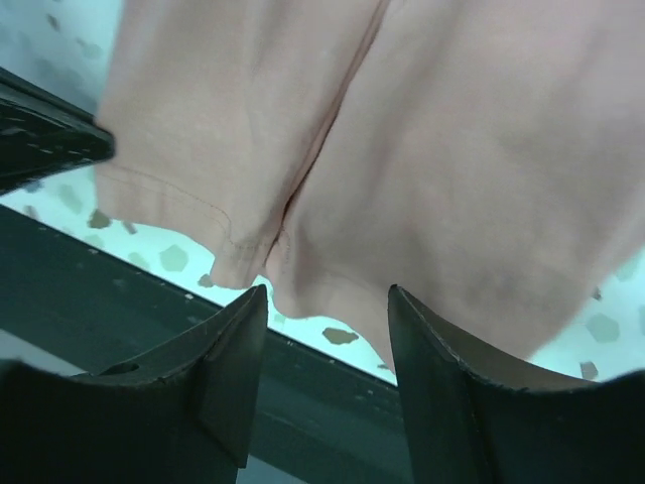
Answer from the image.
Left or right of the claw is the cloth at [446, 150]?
Right, I think.
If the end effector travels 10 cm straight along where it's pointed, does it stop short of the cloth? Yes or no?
no
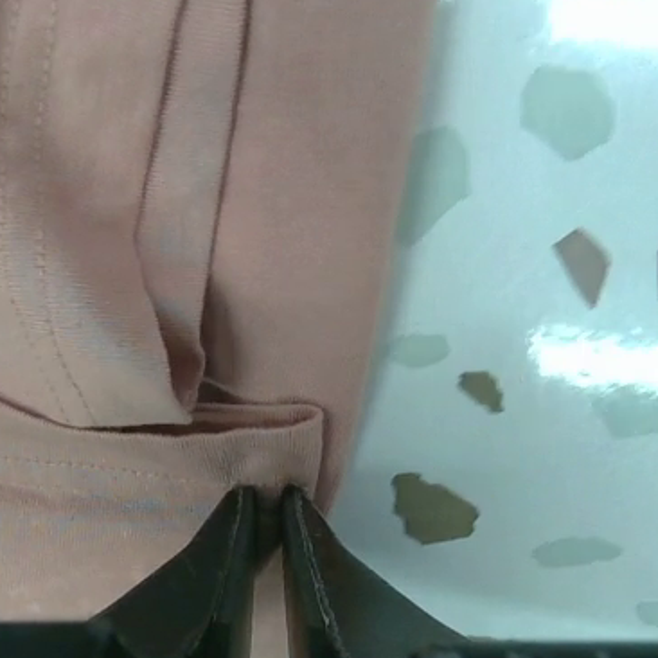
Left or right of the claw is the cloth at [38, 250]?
Left, I think.
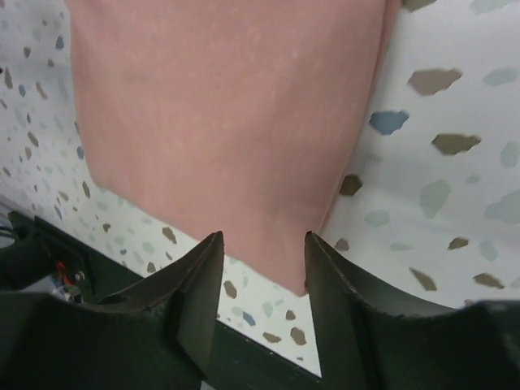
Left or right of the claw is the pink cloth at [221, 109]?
Left, I think.
